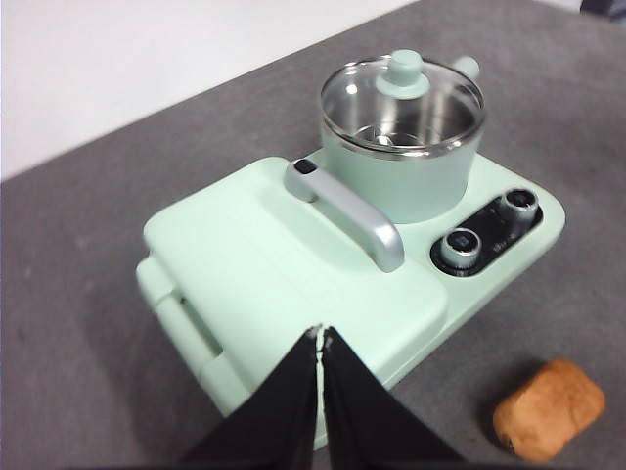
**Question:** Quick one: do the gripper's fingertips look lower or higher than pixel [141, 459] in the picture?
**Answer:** In the picture, the gripper's fingertips appear higher than pixel [141, 459].

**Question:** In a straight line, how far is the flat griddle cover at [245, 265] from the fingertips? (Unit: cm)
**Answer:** It's 26.2 cm.

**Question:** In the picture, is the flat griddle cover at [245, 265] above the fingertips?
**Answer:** Yes.

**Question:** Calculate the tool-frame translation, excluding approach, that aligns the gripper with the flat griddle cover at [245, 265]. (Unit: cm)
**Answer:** It's 6.4 cm left and 8.5 cm down in the gripper's frame.

